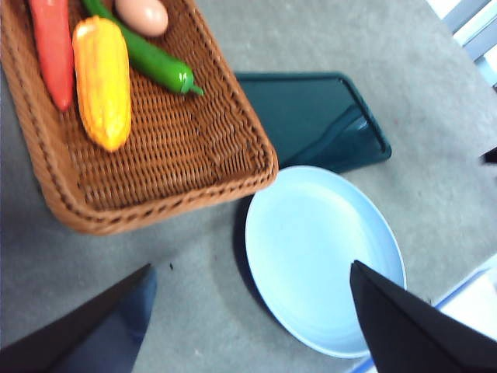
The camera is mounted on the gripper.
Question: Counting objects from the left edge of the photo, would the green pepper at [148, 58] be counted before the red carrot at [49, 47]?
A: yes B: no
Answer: B

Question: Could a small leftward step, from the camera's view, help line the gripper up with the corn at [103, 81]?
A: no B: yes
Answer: B

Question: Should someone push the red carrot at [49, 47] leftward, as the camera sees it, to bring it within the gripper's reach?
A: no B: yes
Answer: A

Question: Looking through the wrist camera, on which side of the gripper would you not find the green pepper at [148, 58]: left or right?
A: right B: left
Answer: A

